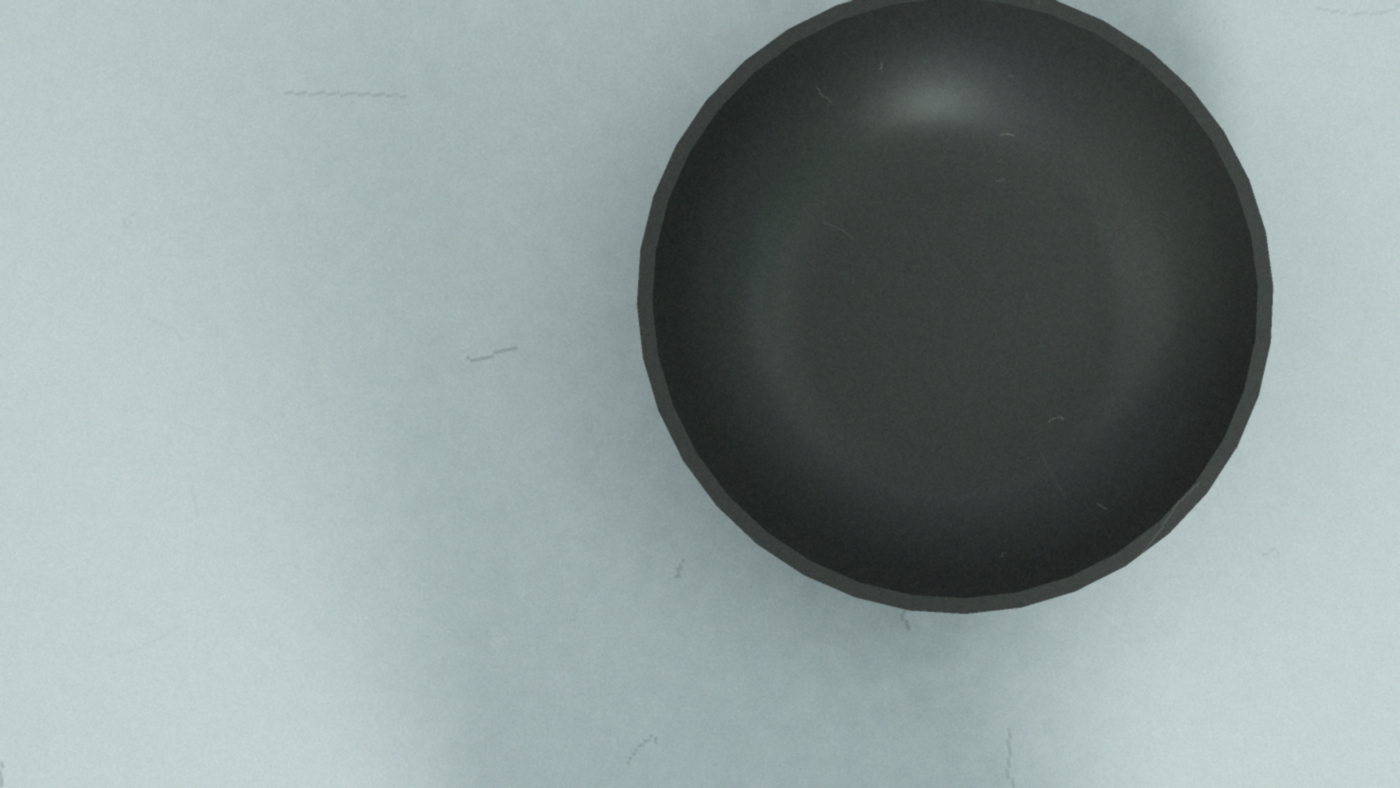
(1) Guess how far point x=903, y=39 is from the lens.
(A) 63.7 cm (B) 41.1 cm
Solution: A
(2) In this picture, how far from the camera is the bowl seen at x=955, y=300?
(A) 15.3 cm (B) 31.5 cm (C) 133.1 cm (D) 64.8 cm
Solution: D
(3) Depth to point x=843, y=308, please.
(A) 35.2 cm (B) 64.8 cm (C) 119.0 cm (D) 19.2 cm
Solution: B
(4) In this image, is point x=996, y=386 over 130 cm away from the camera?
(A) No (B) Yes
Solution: A
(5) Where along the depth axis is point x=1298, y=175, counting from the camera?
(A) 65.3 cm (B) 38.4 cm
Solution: A
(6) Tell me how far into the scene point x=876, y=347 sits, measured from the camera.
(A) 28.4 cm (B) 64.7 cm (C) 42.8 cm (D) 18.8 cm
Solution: B
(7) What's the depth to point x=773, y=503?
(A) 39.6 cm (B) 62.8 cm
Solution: B
